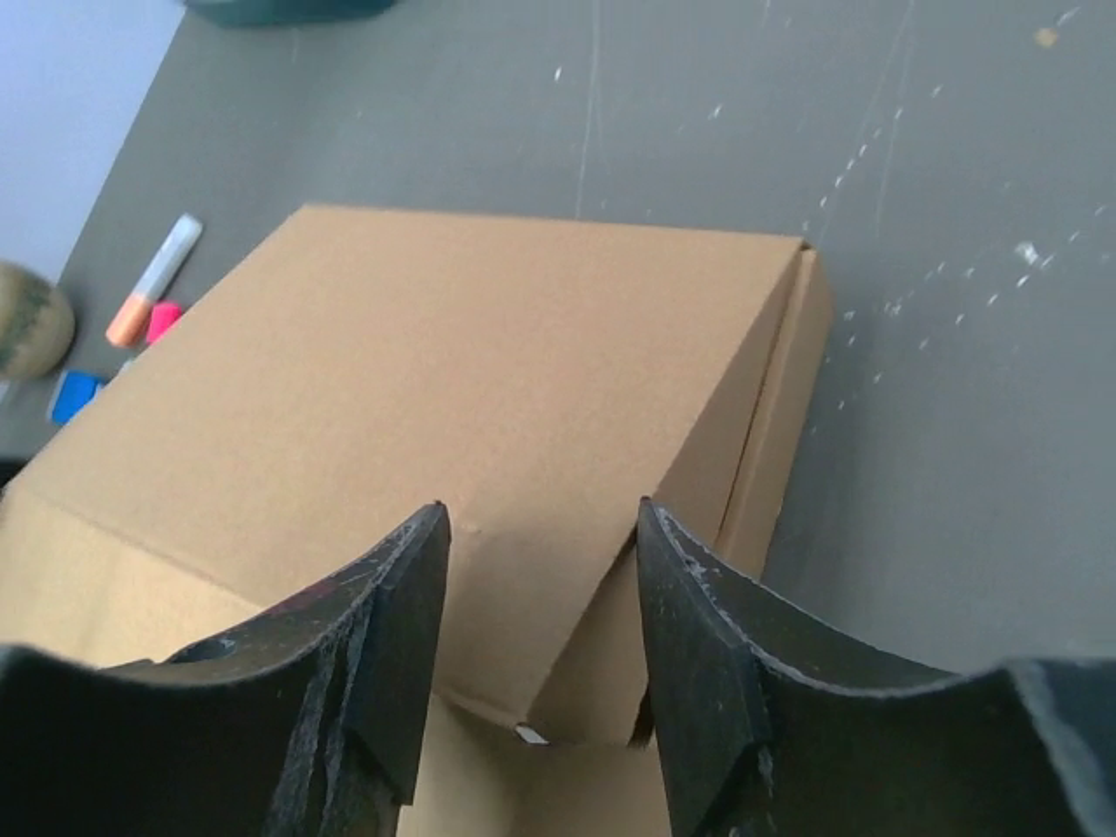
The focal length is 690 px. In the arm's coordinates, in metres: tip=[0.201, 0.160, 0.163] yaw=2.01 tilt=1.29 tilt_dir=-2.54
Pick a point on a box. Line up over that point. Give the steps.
Box: pixel (525, 374)
Spot straight below the gripper: (585, 535)
Error right in the picture ≈ -0.025 m
Error up in the picture ≈ 0.055 m
Picture right, in the arm's axes = (cos(yaw), sin(yaw)) = (cos(2.01), sin(2.01)) = (-0.425, 0.905)
Picture up, in the arm's axes = (-sin(yaw), cos(yaw)) = (-0.905, -0.425)
Move = error right × picture right + error up × picture up = -0.025 × (-0.425, 0.905) + 0.055 × (-0.905, -0.425) = (-0.039, -0.046) m
Target = tip + move = (0.201, 0.160) + (-0.039, -0.046) = (0.162, 0.114) m
Distance to move = √((-0.039)² + (-0.046)²) = 0.060 m
Lined up to begin with (within 0.02 m)? 0.060 ≥ 0.02, so no
